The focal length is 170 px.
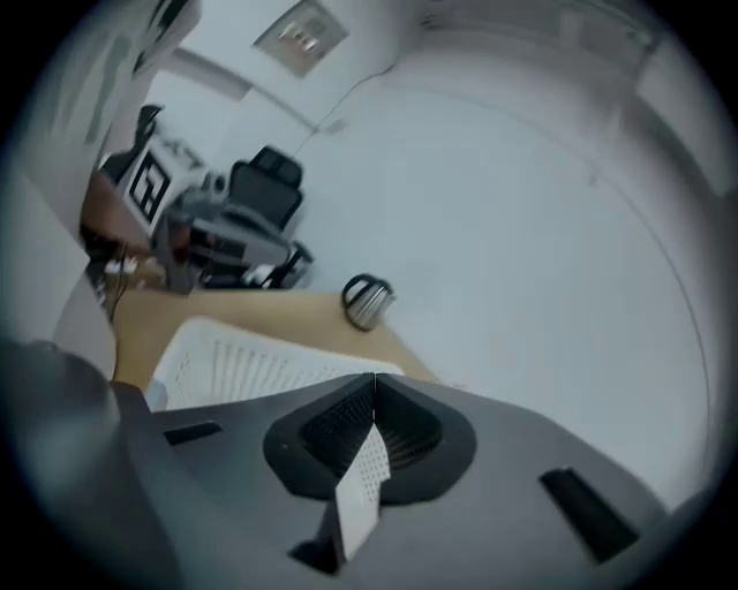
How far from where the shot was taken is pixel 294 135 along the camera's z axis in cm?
112.5

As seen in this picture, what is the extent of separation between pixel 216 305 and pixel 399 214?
3.126 ft

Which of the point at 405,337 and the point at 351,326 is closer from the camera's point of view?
the point at 351,326

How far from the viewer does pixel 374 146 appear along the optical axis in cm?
102.0

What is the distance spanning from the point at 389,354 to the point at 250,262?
2.376 ft

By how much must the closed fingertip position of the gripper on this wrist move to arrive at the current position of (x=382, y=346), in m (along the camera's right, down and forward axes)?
(0.055, 0.208, 0.690)

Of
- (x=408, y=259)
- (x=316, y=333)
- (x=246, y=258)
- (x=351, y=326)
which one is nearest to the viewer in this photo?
(x=246, y=258)

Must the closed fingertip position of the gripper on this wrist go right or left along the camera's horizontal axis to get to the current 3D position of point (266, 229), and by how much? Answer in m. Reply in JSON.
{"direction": "left", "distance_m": 0.130}

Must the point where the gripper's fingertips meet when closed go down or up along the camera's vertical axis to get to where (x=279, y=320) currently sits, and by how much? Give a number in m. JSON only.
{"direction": "down", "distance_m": 0.051}

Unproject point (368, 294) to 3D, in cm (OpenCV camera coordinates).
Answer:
(-1.6, 1.5, 72.8)

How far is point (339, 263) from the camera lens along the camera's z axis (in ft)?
3.82

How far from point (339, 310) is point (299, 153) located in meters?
1.62

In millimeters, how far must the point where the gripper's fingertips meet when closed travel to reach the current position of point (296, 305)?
613

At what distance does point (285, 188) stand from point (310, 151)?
0.67 m

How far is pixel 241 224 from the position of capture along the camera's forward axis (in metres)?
0.19

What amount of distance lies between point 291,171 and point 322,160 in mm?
462

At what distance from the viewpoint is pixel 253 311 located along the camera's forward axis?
20.14 inches

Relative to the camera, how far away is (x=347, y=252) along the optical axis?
44.48 inches

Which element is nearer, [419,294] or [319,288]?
[419,294]

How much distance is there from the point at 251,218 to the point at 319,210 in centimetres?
122.8

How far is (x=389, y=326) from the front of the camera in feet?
3.16

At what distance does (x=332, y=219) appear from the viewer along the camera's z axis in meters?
1.20

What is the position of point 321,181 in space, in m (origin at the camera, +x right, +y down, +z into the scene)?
(-0.421, -0.906, 1.270)

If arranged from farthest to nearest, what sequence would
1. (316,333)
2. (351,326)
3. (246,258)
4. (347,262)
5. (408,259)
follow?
(347,262) → (408,259) → (351,326) → (316,333) → (246,258)

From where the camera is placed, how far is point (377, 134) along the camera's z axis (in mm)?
1003

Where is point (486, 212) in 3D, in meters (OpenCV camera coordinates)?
(0.557, -0.384, 0.722)

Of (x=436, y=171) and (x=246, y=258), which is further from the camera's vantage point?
(x=436, y=171)
